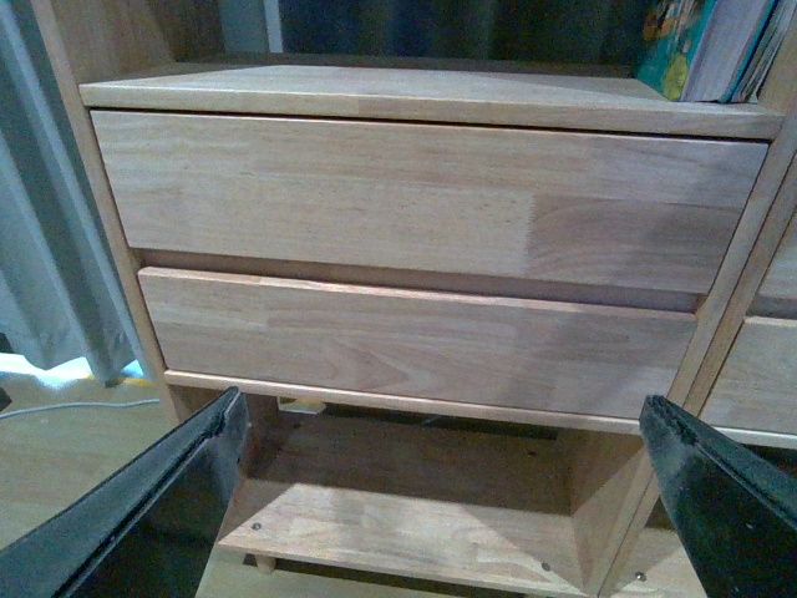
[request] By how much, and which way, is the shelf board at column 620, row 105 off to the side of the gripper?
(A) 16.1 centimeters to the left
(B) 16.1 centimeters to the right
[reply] B
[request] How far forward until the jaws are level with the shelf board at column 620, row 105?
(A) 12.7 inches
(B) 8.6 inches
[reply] A
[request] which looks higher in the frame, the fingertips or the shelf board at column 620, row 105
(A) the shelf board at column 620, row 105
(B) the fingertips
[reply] A
